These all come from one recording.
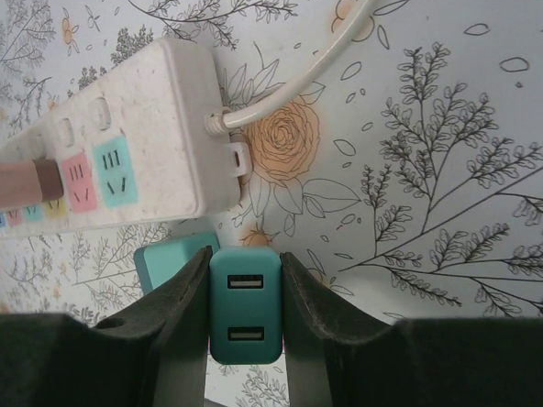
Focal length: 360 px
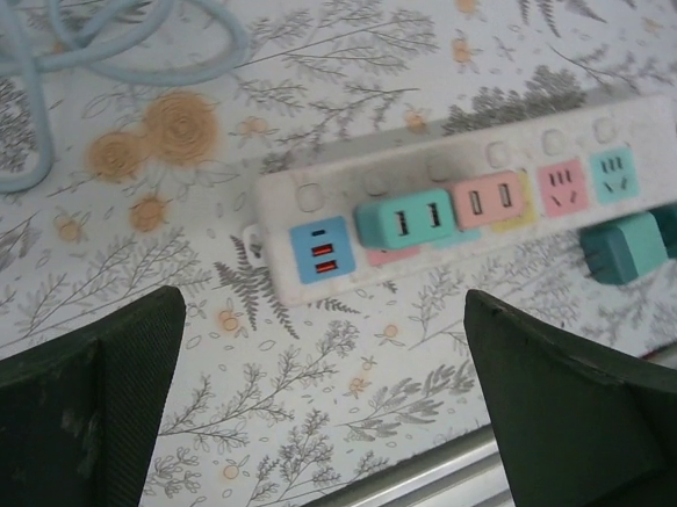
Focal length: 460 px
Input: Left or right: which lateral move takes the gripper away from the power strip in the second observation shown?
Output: Left
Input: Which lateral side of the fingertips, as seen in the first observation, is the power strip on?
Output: Left
